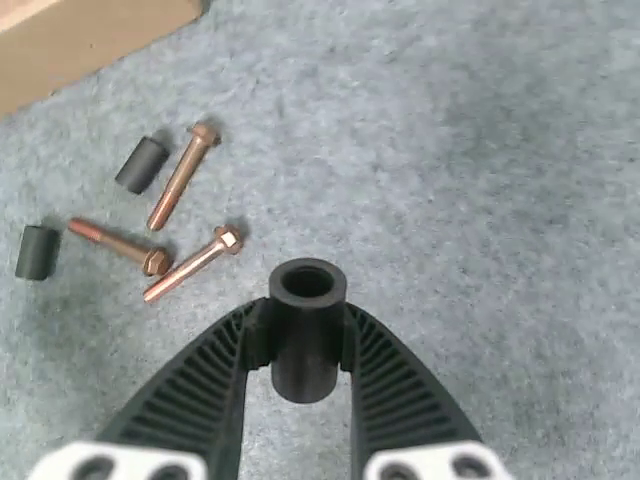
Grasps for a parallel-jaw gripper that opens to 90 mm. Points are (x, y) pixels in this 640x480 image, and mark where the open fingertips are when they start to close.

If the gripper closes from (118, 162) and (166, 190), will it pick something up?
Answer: Yes

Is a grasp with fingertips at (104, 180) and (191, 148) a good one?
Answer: No

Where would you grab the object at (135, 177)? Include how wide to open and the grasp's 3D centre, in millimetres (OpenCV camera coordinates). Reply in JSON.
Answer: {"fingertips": [[125, 151], [171, 183]], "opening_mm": 38, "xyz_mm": [-117, -47, 290]}

